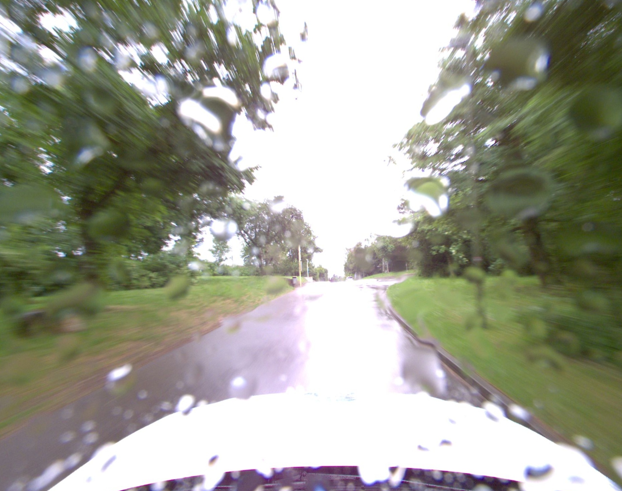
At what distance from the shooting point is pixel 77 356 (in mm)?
5127

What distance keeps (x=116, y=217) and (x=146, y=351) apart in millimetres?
5290

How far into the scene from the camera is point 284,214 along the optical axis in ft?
84.0

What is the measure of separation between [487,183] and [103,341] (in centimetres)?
1142

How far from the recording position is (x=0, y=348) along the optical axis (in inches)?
199

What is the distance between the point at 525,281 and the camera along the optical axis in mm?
13618

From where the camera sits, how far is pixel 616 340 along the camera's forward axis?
372cm

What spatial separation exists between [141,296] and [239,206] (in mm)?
11044

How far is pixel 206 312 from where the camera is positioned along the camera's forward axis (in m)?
9.77

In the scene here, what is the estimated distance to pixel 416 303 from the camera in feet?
32.1

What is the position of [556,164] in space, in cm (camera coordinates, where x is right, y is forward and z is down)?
(436, 568, -141)

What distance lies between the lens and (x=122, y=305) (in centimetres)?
943

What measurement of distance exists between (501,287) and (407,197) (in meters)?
5.95

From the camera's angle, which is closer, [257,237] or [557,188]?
[557,188]

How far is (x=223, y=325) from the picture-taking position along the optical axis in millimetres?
8578

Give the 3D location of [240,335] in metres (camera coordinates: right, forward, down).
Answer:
(-1.59, 7.30, 2.03)

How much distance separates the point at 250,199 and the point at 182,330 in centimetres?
1776

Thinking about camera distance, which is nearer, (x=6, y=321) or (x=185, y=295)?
(x=6, y=321)

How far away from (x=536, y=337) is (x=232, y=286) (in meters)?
13.9

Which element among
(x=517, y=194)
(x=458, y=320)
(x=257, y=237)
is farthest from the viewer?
(x=257, y=237)

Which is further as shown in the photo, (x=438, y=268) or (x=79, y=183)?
(x=438, y=268)

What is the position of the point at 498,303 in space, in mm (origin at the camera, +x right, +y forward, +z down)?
(4876, 8152, 1492)

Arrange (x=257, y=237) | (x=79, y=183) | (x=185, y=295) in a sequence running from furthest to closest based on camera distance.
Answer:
(x=257, y=237)
(x=185, y=295)
(x=79, y=183)
